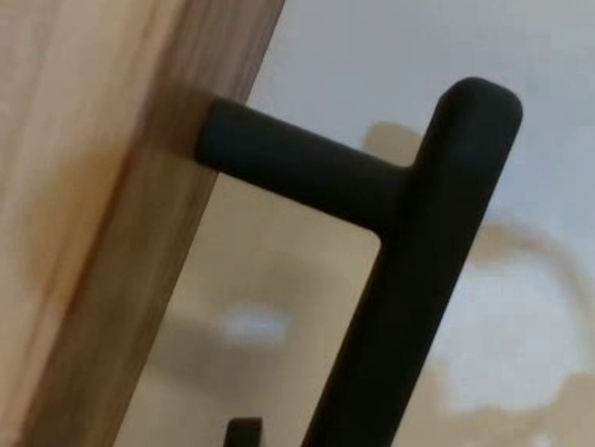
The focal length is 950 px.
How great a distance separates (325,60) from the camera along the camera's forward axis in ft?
0.81

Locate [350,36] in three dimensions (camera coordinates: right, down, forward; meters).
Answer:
(0.013, -0.048, 0.246)

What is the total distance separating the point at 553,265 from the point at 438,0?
7.3 cm

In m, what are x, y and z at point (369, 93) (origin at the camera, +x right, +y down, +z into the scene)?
(0.018, -0.033, 0.246)

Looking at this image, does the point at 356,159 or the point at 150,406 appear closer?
the point at 356,159

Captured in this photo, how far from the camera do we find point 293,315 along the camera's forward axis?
249mm

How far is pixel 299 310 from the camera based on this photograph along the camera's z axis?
0.25m

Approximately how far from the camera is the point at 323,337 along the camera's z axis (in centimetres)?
24.9

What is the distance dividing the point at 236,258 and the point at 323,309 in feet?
0.09

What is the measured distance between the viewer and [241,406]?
0.814 ft

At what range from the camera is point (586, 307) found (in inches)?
9.54

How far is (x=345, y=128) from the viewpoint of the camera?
24.6cm

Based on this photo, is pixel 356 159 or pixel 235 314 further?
pixel 235 314

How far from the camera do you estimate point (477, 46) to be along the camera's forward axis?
0.803 feet

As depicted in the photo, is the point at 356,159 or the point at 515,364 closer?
the point at 356,159

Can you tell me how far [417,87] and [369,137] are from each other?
0.02m

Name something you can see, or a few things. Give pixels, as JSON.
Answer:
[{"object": "black handle", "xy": [402, 309]}]

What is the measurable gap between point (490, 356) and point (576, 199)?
0.150 ft
